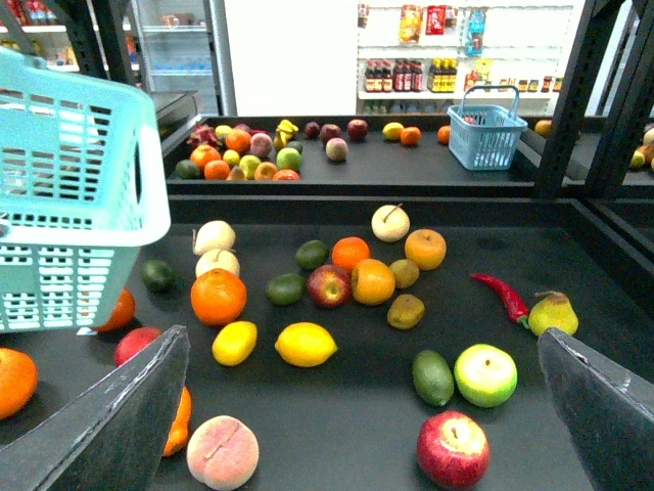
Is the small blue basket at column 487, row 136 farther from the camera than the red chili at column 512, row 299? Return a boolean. true
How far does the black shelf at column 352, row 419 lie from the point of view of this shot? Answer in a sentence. Along the camera's viewing axis, the black shelf at column 352, row 419 is 561 mm out.
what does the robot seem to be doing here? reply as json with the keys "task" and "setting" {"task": "picking or sorting fruit and vegetables", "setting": "grocery store"}
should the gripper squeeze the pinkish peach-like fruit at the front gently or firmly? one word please gently
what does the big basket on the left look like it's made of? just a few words light-coloured plastic
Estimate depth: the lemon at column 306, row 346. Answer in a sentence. The lemon at column 306, row 346 appears at a camera distance of 621 mm.
